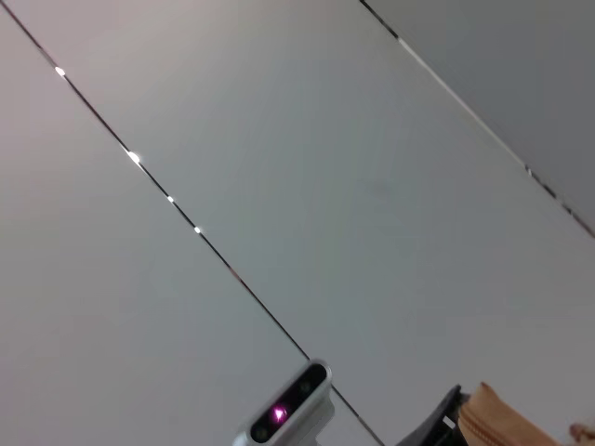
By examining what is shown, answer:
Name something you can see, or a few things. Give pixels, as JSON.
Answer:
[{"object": "bag", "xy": [497, 423]}]

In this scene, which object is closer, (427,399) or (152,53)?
(427,399)

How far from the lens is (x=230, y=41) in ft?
2.852

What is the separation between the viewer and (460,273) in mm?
799

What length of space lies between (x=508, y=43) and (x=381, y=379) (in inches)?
18.95

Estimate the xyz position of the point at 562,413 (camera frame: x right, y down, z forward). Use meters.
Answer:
(0.348, 0.255, 0.764)

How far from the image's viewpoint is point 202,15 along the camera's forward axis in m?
0.878

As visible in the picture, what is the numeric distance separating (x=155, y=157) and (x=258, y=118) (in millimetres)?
164

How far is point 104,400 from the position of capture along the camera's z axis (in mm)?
777

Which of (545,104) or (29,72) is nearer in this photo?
(545,104)

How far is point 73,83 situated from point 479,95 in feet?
1.977

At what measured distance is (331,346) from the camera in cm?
78.5

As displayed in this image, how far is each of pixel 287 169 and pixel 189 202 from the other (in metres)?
0.152

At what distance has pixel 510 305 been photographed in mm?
790

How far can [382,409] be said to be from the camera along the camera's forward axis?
30.32 inches

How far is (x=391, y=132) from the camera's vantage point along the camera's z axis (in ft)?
2.748

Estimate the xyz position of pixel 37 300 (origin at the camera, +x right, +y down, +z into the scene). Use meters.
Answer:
(-0.376, 0.108, 0.802)
